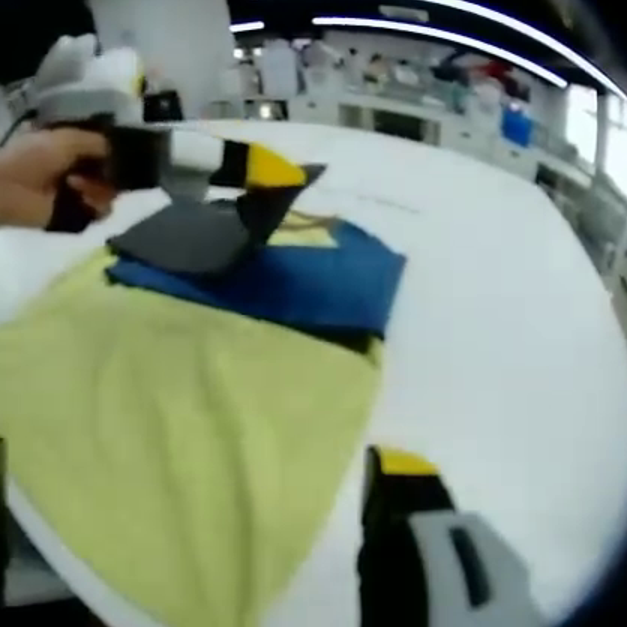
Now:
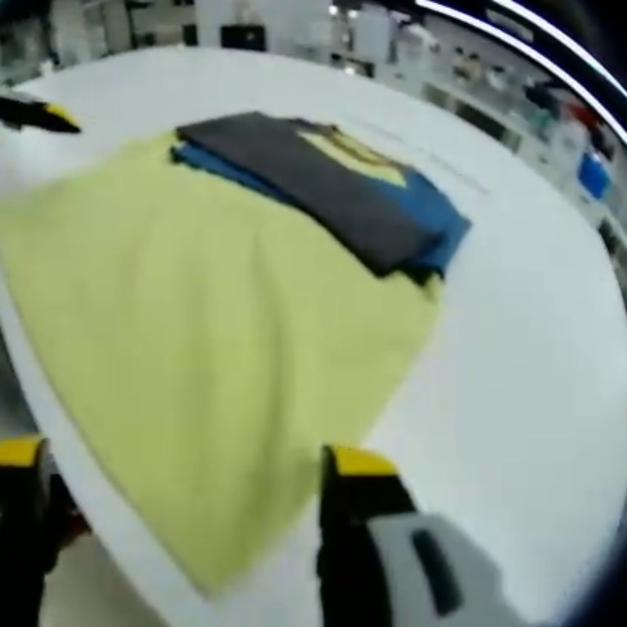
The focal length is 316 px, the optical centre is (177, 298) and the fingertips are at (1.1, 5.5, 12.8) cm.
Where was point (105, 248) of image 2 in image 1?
[65, 392]
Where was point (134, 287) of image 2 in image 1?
[98, 427]
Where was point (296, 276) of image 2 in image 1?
[242, 382]
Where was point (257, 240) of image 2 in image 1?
[201, 352]
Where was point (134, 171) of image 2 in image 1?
[75, 300]
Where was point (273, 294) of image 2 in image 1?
[224, 406]
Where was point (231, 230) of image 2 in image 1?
[175, 348]
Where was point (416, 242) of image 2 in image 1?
[353, 306]
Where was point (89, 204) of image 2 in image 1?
[41, 344]
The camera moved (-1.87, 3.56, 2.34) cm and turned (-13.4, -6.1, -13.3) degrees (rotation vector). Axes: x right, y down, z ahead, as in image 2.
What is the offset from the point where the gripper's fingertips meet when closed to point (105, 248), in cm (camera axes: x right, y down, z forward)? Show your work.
In image 1: (65, 392)
Lens distortion: too large to triangulate
Depth by eye ≈ 23.2 cm
Right of the camera ≈ -5.4 cm
Down from the camera ≈ -3.8 cm
From the fingertips = (right, down, depth) - fingertips = (-5.4, -3.8, 23.2) - (1.1, 5.5, 12.8) = (-6.5, -9.3, 10.4) cm
Between the fingers? no
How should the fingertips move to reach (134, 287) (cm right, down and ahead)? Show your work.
In image 1: (98, 427)
Lens distortion: too large to triangulate
Depth by eye ≈ 20.3 cm
Right of the camera = (x - centre x) * depth / focal length = (134 - 177) * 20.3 / 316 = -2.8 cm
Down from the camera = (y - centre y) * depth / focal length = (287 - 298) * 20.3 / 316 = -0.7 cm
From the fingertips = (right, down, depth) - fingertips = (-2.8, -0.7, 20.3) - (1.1, 5.5, 12.8) = (-3.9, -6.2, 7.5) cm
Between the fingers? no
